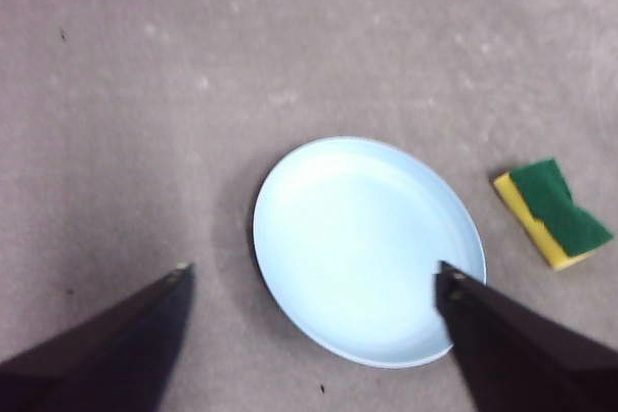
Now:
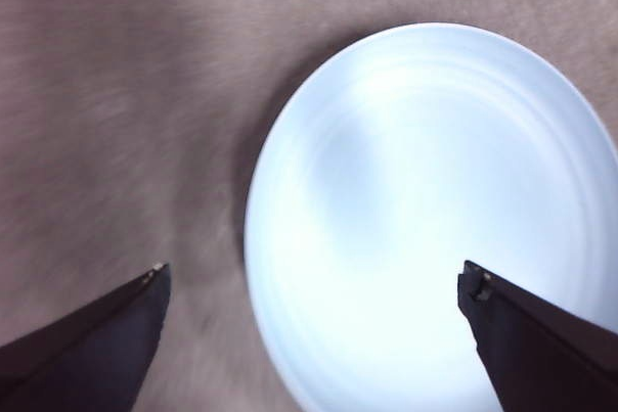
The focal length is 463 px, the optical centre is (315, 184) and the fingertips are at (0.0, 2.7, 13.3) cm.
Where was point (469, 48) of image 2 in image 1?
[379, 155]
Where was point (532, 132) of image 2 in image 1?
[421, 205]
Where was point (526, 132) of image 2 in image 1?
[418, 205]
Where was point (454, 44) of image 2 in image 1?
[366, 151]
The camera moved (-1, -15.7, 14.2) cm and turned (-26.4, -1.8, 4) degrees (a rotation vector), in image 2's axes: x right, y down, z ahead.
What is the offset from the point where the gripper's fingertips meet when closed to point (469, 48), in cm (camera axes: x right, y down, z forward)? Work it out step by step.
Same point in image 1: (379, 155)
Lens distortion: small
Corrected for the turn = (379, 155) rotated by (26.4, 1.8, -4) degrees = (394, -90)
Parallax in y = -90 - 48 = -138 px
Pixels from centre = -90 - 184 = -274 px
Depth = (focal length * move down - pixels from centre * move ahead) / parallax = (463 * (-15.7) - (-274) * 14.2) / (-138) = (-7269.1 - (-3890.8)) / (-138) = -3378.3 / (-138) = 24.5 cm
Right of the camera = (x - centre x) * depth / focal length = (469 - 315) * 24.5 / 463 = 8.1 cm
Down from the camera = (y - centre y) * depth / focal length = (48 - 184) * 24.5 / 463 = -7.2 cm
Offset = (right, down, depth) - fingertips = (8.1, -7.2, 24.5) - (0.0, 2.7, 13.3) = (8.1, -9.9, 11.2) cm
Would the fingertips close on that exact spot? no
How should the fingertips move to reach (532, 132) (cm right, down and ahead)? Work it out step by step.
Same point in image 1: (421, 205)
Lens distortion: small
Corrected for the turn = (421, 205) rotated by (26.4, 1.8, -4) degrees = (441, -30)
Parallax in y = -30 - 132 = -162 px
Pixels from centre = -30 - 184 = -214 px
Depth = (focal length * move down - pixels from centre * move ahead) / parallax = (463 * (-15.7) - (-214) * 14.2) / (-162) = (-7269.1 - (-3038.8)) / (-162) = -4230.3 / (-162) = 26.1 cm
Right of the camera = (x - centre x) * depth / focal length = (532 - 315) * 26.1 / 463 = 12.2 cm
Down from the camera = (y - centre y) * depth / focal length = (132 - 184) * 26.1 / 463 = -2.9 cm
Offset = (right, down, depth) - fingertips = (12.2, -2.9, 26.1) - (0.0, 2.7, 13.3) = (12.2, -5.6, 12.8) cm
Would the fingertips close on that exact spot? no
